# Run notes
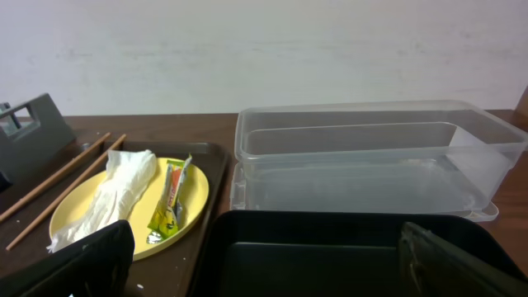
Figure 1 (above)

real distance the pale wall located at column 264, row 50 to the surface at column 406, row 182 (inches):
15.2
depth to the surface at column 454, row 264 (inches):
2.7
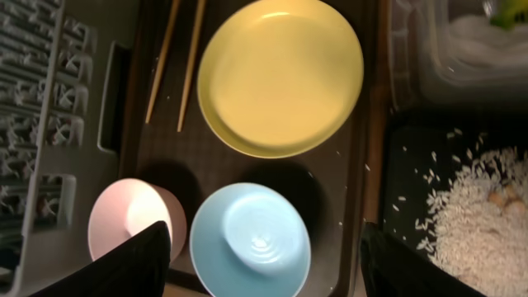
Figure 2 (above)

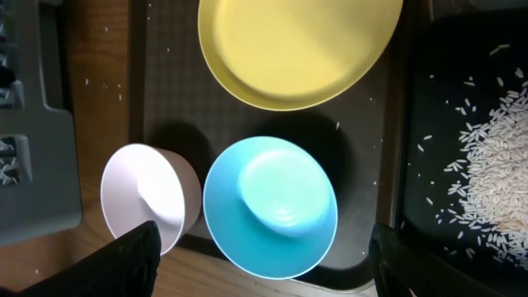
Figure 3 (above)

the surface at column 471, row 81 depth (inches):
8.0
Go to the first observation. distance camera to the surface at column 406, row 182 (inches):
11.6
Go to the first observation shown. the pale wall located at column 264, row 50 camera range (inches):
21.9
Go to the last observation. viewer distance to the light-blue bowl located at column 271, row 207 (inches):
10.5
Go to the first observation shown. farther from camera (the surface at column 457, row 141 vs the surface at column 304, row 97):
surface at column 304, row 97
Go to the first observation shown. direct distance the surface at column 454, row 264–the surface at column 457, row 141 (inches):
15.2
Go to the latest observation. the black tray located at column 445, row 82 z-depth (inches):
8.3
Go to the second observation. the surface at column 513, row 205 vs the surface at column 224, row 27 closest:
surface at column 513, row 205
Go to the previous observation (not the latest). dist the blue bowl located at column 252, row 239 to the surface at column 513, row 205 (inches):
9.6
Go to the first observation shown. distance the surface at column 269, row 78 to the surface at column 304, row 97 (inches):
3.5
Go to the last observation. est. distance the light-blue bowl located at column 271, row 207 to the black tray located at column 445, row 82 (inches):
7.3
